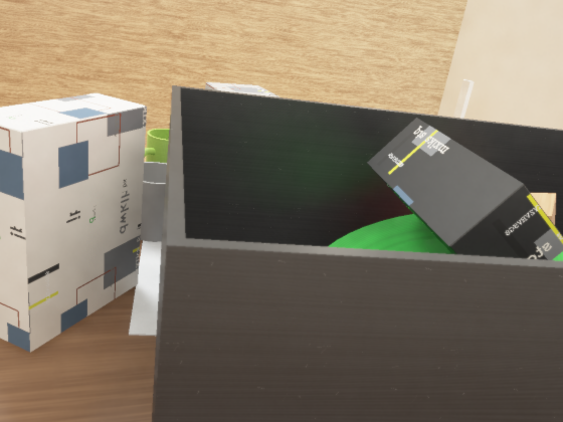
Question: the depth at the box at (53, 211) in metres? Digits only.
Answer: 0.481

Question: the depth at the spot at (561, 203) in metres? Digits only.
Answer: 0.758

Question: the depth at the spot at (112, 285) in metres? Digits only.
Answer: 0.592

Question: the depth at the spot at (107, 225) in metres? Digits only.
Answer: 0.555

